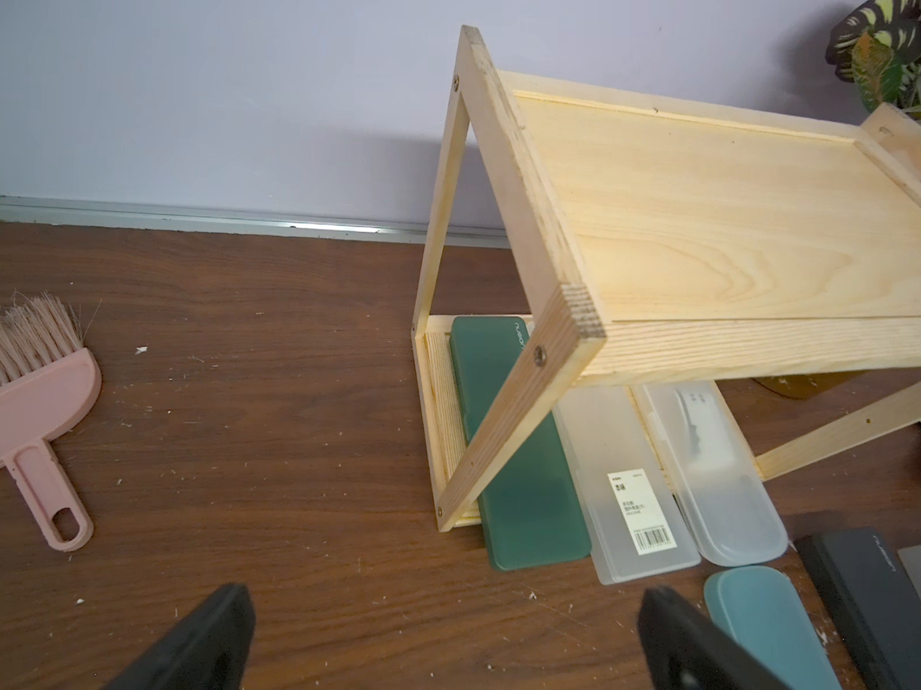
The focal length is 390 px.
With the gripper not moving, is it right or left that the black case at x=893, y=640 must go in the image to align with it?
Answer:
left
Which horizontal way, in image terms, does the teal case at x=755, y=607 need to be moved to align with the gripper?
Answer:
left
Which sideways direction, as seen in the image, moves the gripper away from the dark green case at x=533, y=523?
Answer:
left
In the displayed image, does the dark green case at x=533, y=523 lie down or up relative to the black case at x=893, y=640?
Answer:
up
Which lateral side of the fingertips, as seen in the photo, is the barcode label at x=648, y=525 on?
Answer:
right
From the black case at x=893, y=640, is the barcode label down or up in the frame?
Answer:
up
